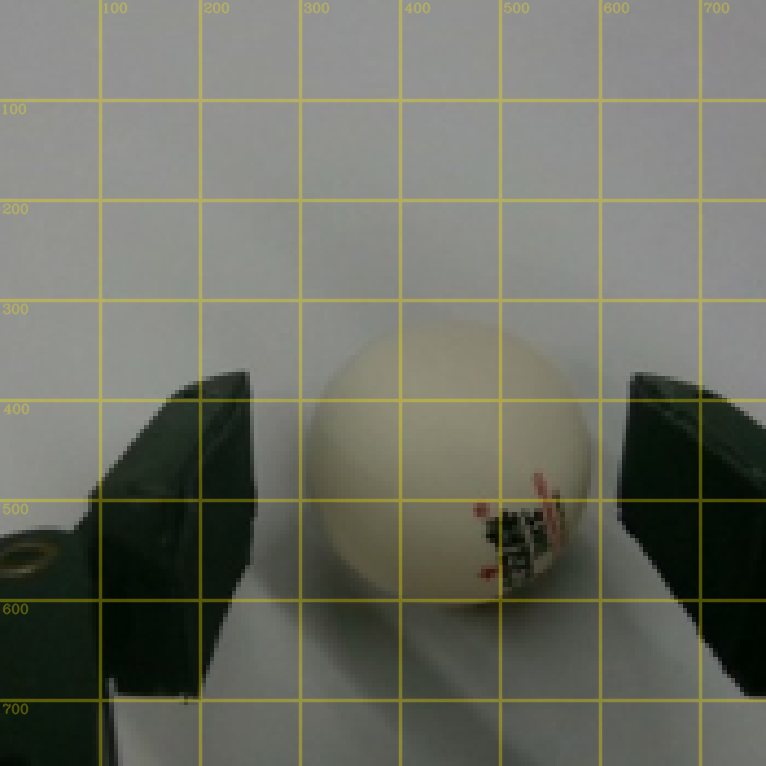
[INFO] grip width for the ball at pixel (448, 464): 0.04 m
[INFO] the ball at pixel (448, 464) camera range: 0.08 m
